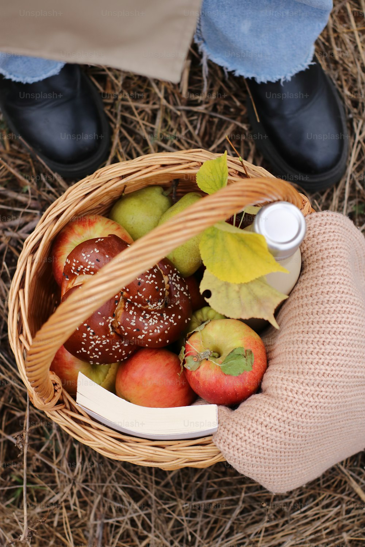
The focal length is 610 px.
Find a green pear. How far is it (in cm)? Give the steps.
Location: (189, 248)
Opposite edges: (181, 197), (187, 276)
Apparent size = √((187 - 181)² + (276 - 197)²) = 79 px
Physical size ≈ 8.4 cm
Distance = focal length · physical size / apparent size = 610 · 8.4 / 79 = 64.9 cm
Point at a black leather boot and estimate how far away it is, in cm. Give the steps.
Location: (301, 128)
Opposite edges: (283, 82), (324, 189)
Apparent size = √((324 - 283)² + (189 - 82)²) = 115 px
Physical size ≈ 14.9 cm
Distance = focal length · physical size / apparent size = 610 · 14.9 / 115 = 79.0 cm
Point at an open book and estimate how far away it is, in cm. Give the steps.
Location: (145, 415)
Opposite edges: (76, 400), (216, 430)
Apparent size = √((216 - 76)² + (430 - 400)²) = 143 px
Physical size ≈ 13.5 cm
Distance = focal length · physical size / apparent size = 610 · 13.5 / 143 = 57.6 cm
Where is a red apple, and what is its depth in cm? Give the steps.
Location: (218, 353)
Opposite edges: (221, 404), (227, 319)
Apparent size = √((227 - 221)² + (404 - 319)²) = 85 px
Physical size ≈ 8.3 cm
Distance = focal length · physical size / apparent size = 610 · 8.3 / 85 = 59.6 cm
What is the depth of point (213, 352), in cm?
59.0
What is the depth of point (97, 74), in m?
0.85
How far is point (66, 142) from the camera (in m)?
0.78
